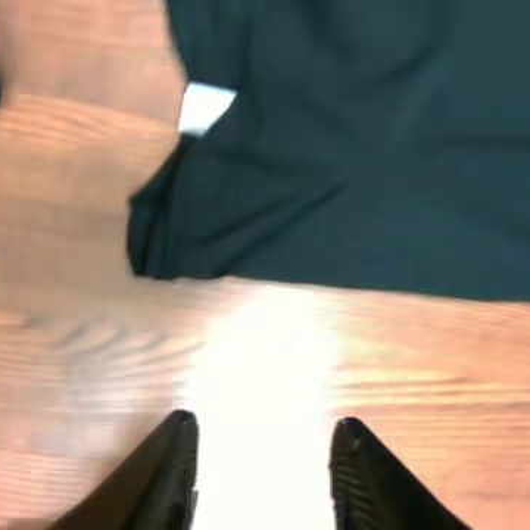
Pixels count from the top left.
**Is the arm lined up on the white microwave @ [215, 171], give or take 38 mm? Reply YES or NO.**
I don't see any white microwave in this image.

**Find a white tag. Give the pixel, then the depth in millimeters.**
[205, 108], 336 mm

